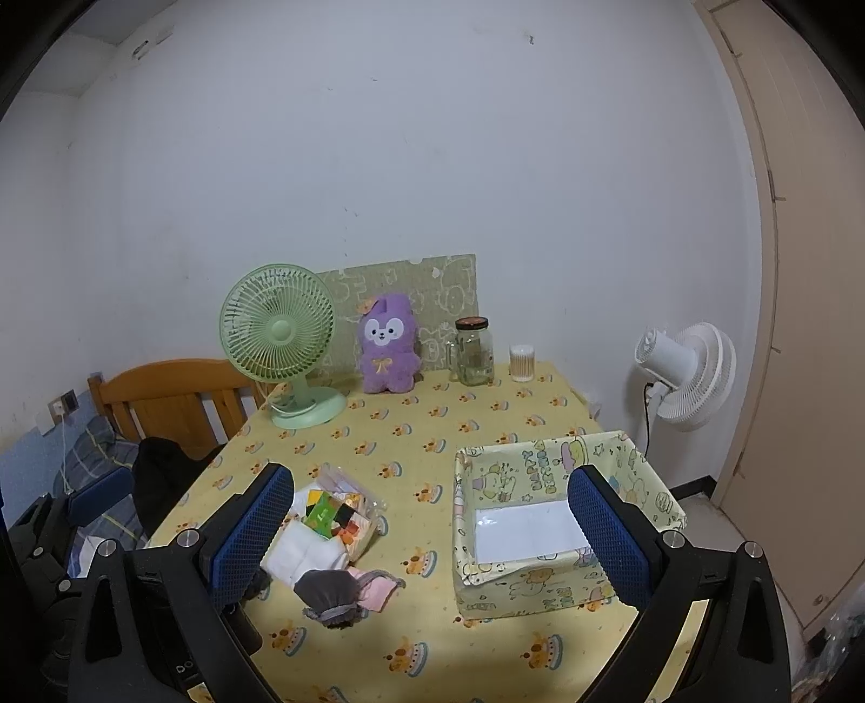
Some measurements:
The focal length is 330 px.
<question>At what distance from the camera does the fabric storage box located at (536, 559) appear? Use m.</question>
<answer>0.203</answer>
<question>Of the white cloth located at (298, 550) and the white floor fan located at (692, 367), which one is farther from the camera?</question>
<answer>white floor fan</answer>
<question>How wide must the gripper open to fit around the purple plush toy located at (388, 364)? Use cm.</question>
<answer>12.2</answer>
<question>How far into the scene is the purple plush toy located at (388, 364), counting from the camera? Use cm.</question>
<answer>72.7</answer>
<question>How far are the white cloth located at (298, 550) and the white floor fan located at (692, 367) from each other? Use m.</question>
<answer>0.874</answer>
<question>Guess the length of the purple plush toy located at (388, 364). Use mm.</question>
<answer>225</answer>
